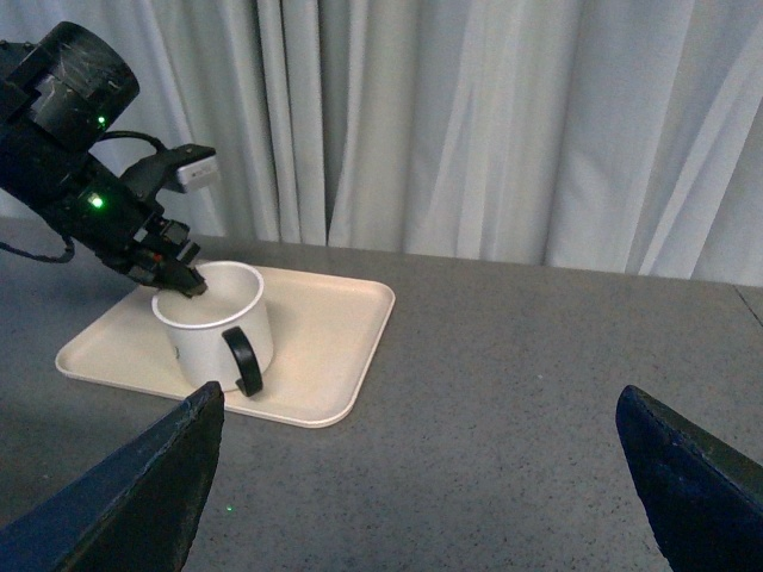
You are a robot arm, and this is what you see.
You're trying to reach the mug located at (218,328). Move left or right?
Left
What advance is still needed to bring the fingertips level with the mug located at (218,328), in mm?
250 mm
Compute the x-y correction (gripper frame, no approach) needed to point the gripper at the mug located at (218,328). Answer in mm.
144 mm left / 154 mm down
